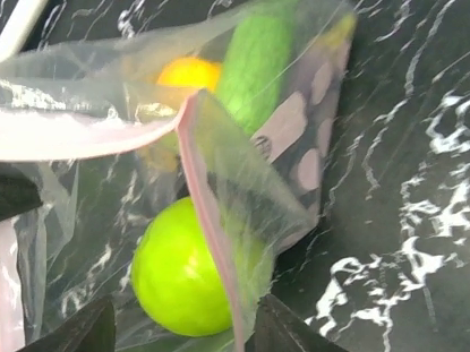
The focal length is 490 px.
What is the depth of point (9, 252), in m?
0.210
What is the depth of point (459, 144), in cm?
32.9
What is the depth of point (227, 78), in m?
0.327
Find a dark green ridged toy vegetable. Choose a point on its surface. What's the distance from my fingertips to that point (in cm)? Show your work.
Where the fingertips would meet: pixel (183, 303), depth ≈ 14.9 cm
Dark green ridged toy vegetable: pixel (257, 59), depth ≈ 32.6 cm
Ahead = object depth - fingertip depth = 32.6 - 14.9 = 17.7 cm
Right of the fingertips ≈ 4.7 cm
Down from the fingertips ≈ -14.0 cm
Distance = sqrt(ahead^2 + right^2 + down^2) = sqrt(17.7^2 + 4.7^2 + (-14.0)^2) = 23.1 cm
